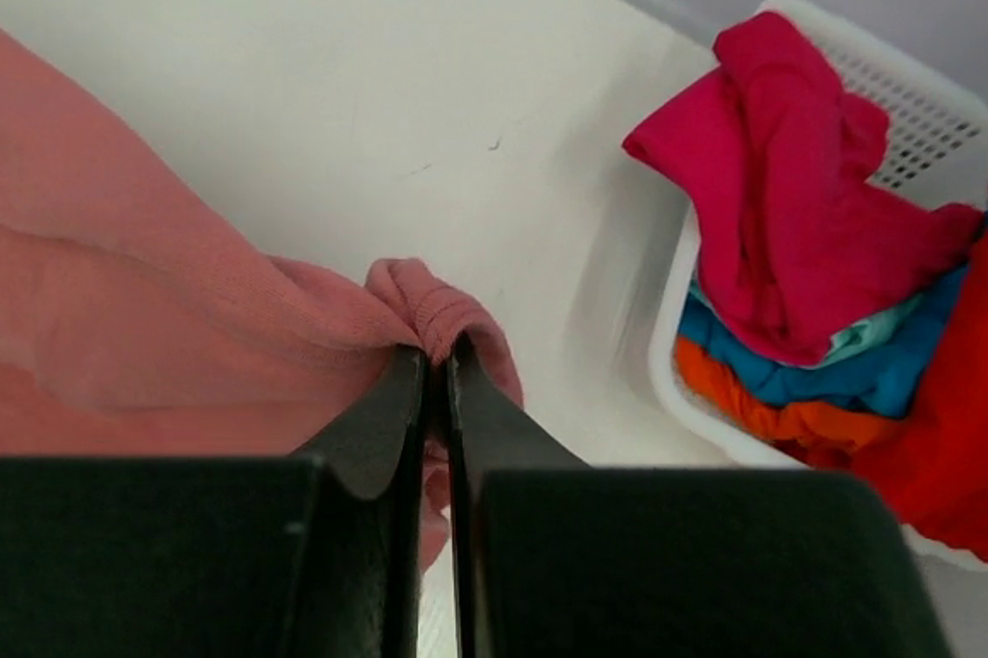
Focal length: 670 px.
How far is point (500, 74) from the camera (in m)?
0.546
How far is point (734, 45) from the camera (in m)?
0.418
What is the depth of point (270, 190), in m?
0.472
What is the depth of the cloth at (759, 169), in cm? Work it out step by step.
Real size ≈ 18.8 cm
Opposite edges: (685, 90), (888, 307)
Size in the image = √((888 − 685)² + (307 − 90)²) = 297 px
Depth = focal length × real size ÷ size in the image = 670 × 18.8 ÷ 297 = 42.4 cm
